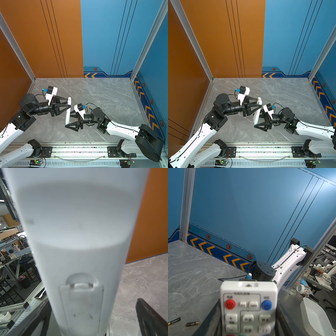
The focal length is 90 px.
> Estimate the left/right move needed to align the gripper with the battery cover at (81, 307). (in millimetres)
Left: 7 millimeters.
